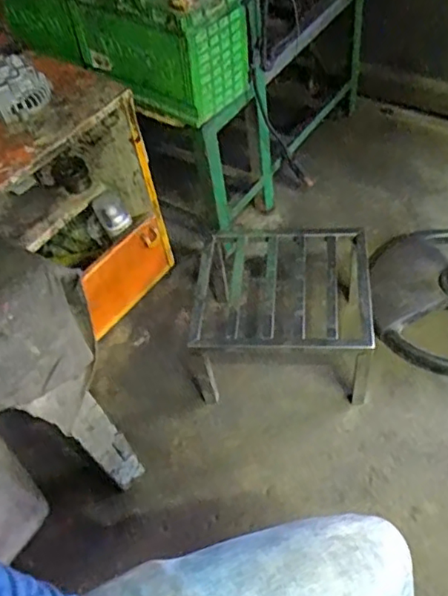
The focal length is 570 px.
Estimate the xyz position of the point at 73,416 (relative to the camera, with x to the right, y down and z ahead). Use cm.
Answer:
(-21.8, 17.3, 83.9)

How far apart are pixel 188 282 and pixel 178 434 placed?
389 mm

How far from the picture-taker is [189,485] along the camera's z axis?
1072 mm

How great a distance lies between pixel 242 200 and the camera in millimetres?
1476

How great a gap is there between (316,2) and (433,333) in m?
0.883

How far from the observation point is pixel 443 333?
120.5 centimetres

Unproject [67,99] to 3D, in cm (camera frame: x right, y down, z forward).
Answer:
(-28.7, -36.4, 110.8)

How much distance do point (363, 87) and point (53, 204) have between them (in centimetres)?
97.3

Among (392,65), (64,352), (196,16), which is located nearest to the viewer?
(64,352)

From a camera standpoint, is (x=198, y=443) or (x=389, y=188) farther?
(x=389, y=188)

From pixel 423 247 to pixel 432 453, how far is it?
527 mm

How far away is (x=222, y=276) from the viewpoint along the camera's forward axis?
133.4cm

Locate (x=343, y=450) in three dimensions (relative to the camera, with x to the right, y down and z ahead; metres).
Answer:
(0.234, 0.300, 1.095)

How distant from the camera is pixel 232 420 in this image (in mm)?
1172

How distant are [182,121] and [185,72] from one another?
10.6 centimetres

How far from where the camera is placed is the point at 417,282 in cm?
128.3

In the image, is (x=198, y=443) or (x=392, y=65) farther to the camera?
(x=392, y=65)

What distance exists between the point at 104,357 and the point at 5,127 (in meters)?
0.507

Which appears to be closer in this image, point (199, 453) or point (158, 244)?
point (199, 453)

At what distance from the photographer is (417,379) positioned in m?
1.165

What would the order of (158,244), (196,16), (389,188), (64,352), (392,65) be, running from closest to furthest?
1. (64,352)
2. (196,16)
3. (158,244)
4. (389,188)
5. (392,65)

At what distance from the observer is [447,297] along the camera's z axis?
1.243m

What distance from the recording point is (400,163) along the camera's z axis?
5.163ft
